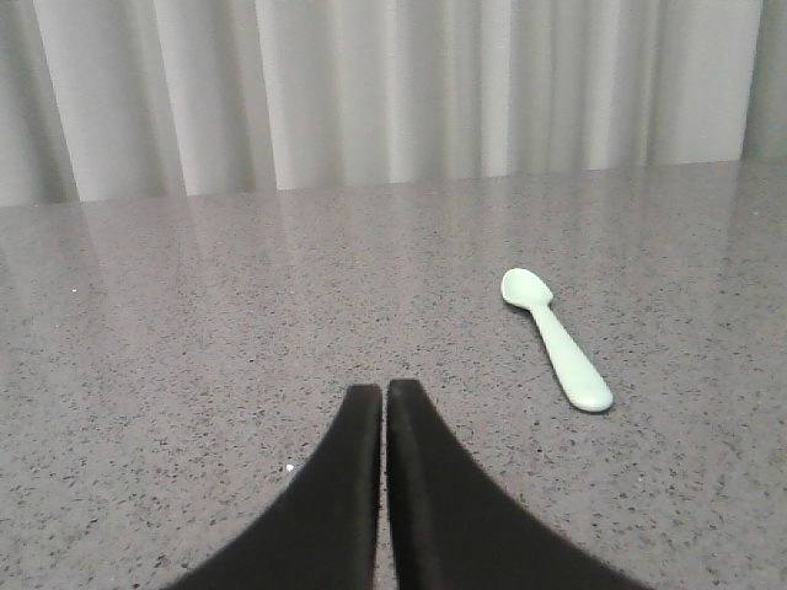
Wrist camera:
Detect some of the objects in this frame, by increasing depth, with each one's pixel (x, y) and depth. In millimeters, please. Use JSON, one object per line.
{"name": "light green spoon", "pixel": [581, 382], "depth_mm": 323}
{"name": "white curtain", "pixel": [100, 98], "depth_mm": 762}

